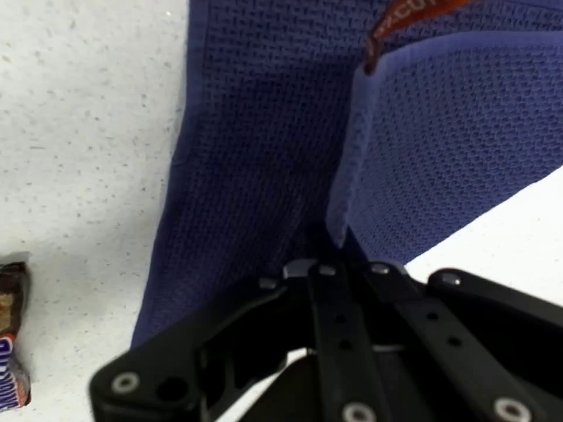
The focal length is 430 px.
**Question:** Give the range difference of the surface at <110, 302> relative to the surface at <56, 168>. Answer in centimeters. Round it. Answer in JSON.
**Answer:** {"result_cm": 6}

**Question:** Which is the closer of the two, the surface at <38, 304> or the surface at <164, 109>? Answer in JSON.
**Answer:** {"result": "surface at <164, 109>"}

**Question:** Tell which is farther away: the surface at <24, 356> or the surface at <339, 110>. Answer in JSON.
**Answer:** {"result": "surface at <24, 356>"}

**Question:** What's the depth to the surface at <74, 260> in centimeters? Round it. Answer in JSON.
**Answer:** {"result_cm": 22}

